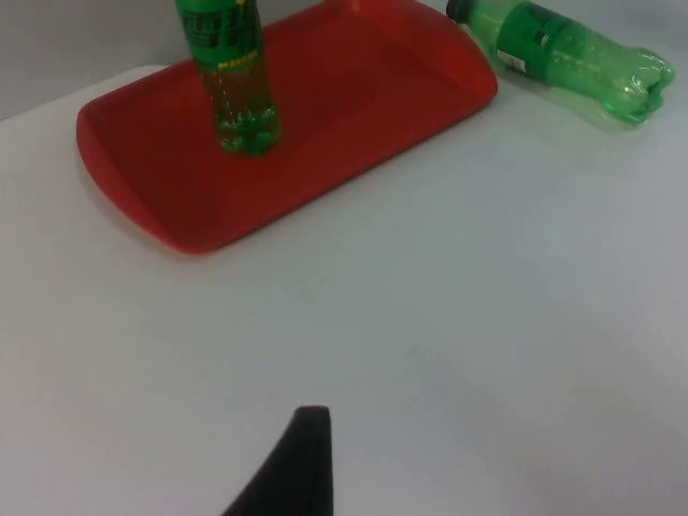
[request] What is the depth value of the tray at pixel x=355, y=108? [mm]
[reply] around 646 mm
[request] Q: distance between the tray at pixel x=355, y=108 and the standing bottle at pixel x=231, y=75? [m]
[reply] around 0.146 m
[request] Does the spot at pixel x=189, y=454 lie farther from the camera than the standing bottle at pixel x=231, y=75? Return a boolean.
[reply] false
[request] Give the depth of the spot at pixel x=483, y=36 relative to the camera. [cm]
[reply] around 66.5 cm
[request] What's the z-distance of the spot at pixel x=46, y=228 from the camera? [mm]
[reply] around 577 mm
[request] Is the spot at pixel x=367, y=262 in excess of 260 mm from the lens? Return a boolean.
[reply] true
